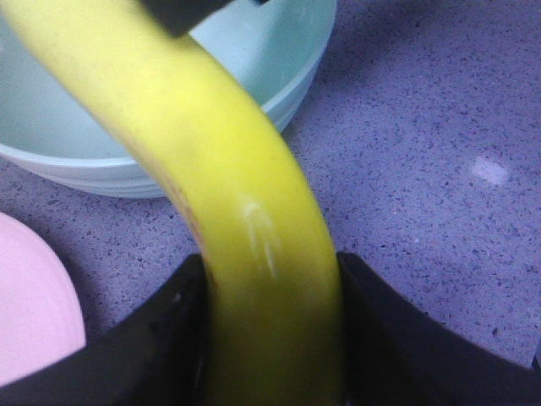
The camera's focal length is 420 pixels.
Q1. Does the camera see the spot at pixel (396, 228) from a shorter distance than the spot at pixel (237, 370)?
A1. no

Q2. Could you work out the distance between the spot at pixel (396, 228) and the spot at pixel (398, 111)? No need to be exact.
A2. 9 centimeters

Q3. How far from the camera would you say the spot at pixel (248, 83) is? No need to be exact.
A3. 28 centimeters

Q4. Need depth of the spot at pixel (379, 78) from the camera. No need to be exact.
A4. 30 centimeters

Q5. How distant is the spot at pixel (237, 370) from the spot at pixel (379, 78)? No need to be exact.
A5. 25 centimeters

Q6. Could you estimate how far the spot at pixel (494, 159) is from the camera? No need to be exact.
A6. 27 centimeters

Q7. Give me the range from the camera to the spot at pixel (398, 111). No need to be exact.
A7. 29 centimeters

